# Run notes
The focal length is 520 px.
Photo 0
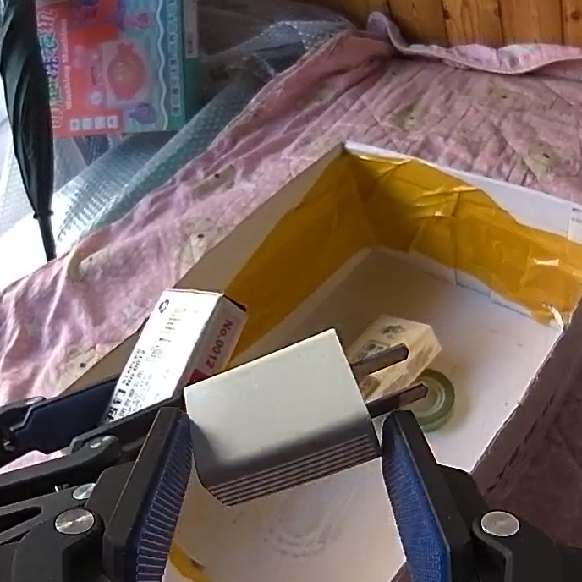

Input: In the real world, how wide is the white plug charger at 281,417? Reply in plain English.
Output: The white plug charger at 281,417: about 4.1 cm.
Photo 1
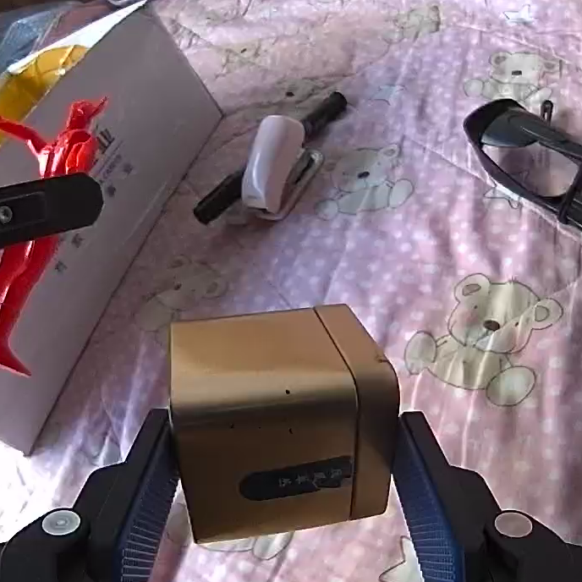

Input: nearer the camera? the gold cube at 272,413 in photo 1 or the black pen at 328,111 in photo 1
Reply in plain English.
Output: I'd say the gold cube.
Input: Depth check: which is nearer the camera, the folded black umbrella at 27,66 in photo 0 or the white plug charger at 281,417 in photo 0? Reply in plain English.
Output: The white plug charger is nearer.
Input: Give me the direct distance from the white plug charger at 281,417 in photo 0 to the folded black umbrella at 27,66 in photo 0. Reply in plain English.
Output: Just about 74.2 cm.
